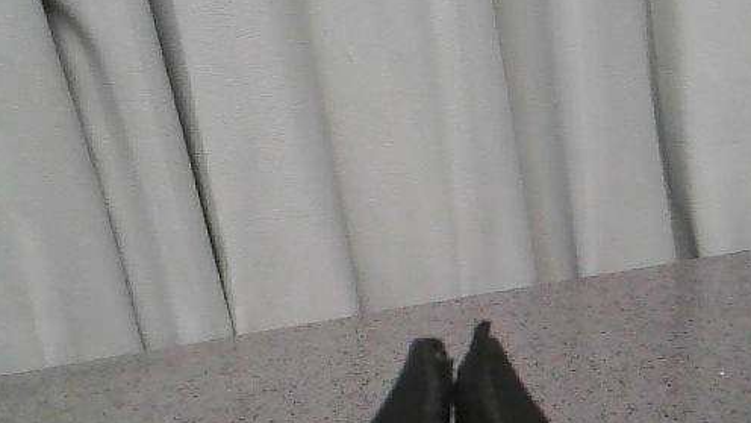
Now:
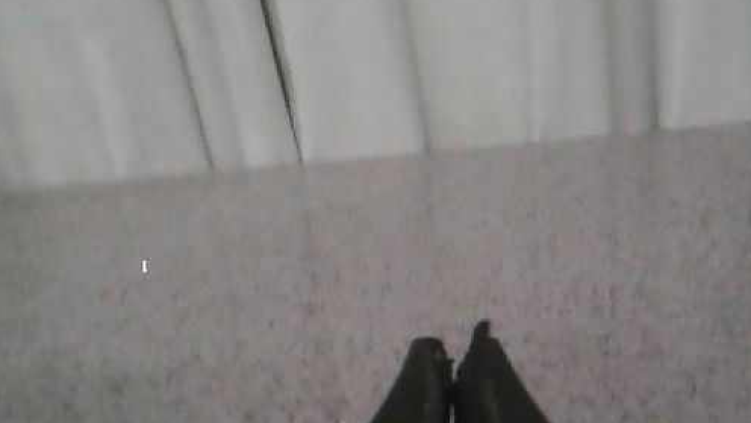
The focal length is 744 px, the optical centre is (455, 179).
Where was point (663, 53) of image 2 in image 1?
[577, 208]
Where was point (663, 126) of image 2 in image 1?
[584, 274]
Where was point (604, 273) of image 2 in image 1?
out of view
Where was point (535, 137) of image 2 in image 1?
[464, 291]
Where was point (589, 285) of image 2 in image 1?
out of view
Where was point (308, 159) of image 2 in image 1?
[242, 330]
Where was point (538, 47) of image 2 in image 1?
[461, 210]
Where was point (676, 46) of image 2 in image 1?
[587, 201]
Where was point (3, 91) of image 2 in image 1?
out of view
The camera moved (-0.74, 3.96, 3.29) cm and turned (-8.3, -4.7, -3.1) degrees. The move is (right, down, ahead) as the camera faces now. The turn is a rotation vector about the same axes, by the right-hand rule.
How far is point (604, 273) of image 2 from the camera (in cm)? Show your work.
Match in image 1: out of view, so can't triangulate
Estimated depth ≈ 40.3 cm
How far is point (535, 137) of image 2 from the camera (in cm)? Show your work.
Match in image 1: (464, 291)
Lens distortion: small
Corrected for the turn = (464, 291) rotated by (8.3, 4.7, 3.1) degrees = (522, 185)
Shift in y = 185 − 137 = 48 px
Pixels from centre = 185 − 179 = 6 px
Depth = (focal length × move down − pixels from centre × move ahead) ÷ shift = (744 × 3.96 − 6 × 3.29) ÷ 48 = (2946.24 − 19.74) ÷ 48 = 2926.5 ÷ 48 = 61.0 cm
